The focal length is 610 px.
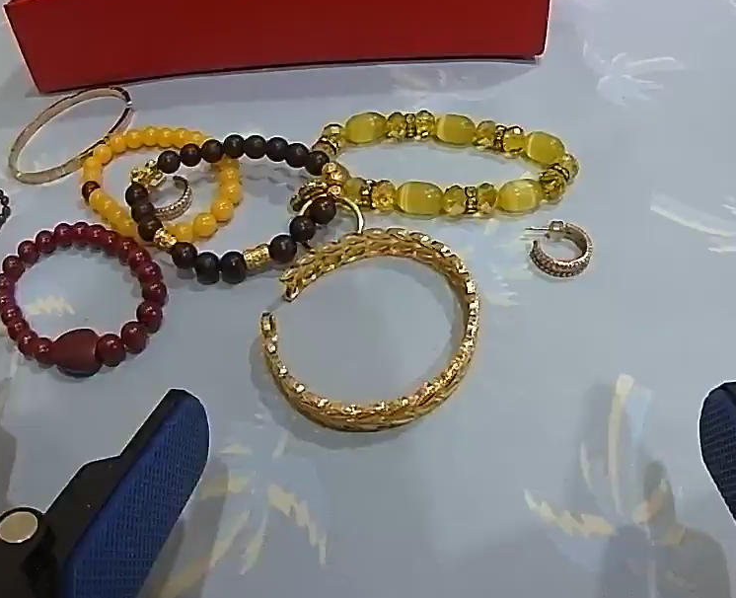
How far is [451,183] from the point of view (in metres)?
0.192

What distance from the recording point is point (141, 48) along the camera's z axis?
0.772 feet

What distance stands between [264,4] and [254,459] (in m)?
0.169

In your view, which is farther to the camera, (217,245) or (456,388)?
(217,245)

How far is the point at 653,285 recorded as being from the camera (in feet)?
0.522

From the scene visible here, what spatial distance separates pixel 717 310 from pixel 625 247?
3.4 centimetres

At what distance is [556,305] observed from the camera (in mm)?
160

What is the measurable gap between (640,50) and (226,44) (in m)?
0.178

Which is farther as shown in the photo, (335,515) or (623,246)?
(623,246)

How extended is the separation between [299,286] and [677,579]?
4.87 inches

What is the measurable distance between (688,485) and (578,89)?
15.7cm

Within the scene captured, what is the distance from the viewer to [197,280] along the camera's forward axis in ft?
0.587

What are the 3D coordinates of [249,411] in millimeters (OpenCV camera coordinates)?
(-30, 29, 152)

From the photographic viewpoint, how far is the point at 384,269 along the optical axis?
17.4cm

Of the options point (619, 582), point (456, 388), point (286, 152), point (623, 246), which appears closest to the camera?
point (619, 582)

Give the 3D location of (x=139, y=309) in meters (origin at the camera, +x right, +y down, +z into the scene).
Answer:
(-0.066, 0.004, 0.168)

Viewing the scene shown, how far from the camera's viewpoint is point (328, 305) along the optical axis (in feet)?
0.554

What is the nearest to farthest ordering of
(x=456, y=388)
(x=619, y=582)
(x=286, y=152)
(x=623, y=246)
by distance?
(x=619, y=582) < (x=456, y=388) < (x=623, y=246) < (x=286, y=152)

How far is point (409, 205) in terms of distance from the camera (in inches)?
7.25

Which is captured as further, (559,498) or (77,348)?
(77,348)

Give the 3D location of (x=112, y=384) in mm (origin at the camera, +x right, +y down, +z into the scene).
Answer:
(-72, 25, 160)

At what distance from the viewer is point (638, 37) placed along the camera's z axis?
9.37 inches

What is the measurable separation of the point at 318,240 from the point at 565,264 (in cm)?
7.3
